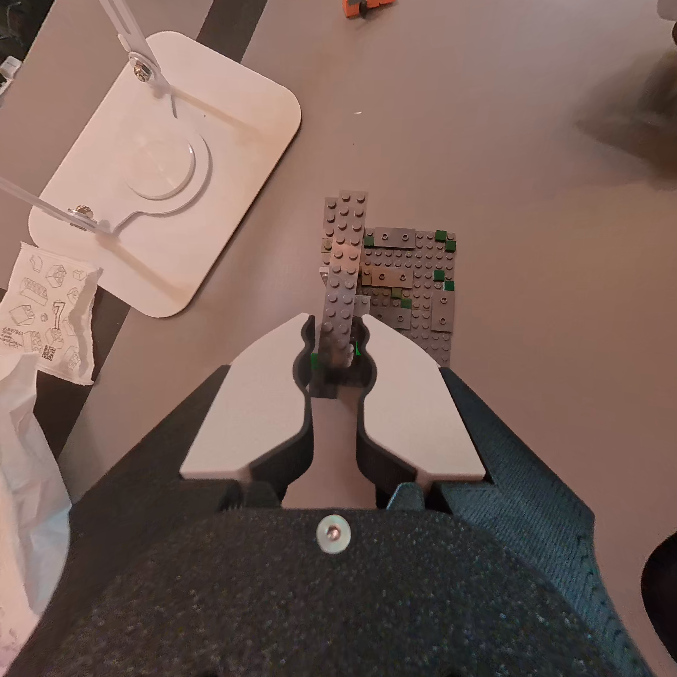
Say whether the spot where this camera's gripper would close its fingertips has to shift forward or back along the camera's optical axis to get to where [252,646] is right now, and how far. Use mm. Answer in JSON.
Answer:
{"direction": "back", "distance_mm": 106}

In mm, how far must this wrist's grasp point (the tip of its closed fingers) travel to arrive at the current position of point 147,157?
234

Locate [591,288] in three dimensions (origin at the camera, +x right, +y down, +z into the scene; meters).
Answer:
(0.197, -0.039, 0.221)

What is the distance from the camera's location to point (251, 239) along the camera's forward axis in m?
0.241

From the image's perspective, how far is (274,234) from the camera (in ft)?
0.786

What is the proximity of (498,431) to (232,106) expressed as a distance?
0.313 m

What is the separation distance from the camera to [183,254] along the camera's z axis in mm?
238

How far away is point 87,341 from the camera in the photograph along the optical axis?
0.238 meters

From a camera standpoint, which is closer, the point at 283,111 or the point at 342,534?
the point at 342,534

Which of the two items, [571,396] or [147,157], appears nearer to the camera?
[571,396]

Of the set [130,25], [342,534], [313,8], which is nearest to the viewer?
[342,534]

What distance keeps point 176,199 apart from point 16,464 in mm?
221

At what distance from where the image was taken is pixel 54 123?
10.16 inches

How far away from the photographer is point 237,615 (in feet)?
0.132

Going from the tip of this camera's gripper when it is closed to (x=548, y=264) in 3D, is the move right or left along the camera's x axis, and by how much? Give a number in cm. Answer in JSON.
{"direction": "right", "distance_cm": 16.8}

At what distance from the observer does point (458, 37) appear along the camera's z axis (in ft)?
0.795

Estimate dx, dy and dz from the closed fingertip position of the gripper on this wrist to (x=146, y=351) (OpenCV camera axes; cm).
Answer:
(-16.0, 2.0, 9.5)

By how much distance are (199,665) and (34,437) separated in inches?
10.93

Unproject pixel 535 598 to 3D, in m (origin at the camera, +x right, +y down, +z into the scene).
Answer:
(0.029, 0.039, 0.042)

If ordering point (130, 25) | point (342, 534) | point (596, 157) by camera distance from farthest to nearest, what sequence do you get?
point (596, 157), point (130, 25), point (342, 534)

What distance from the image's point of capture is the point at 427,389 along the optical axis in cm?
8.6

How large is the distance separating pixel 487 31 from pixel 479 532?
36.6 cm

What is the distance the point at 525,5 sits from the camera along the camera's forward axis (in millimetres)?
241

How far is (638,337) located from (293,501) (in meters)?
0.294

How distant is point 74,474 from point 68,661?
0.913 feet

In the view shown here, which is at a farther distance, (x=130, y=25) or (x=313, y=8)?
(x=313, y=8)

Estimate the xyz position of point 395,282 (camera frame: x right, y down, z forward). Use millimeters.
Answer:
(45, -44, 224)
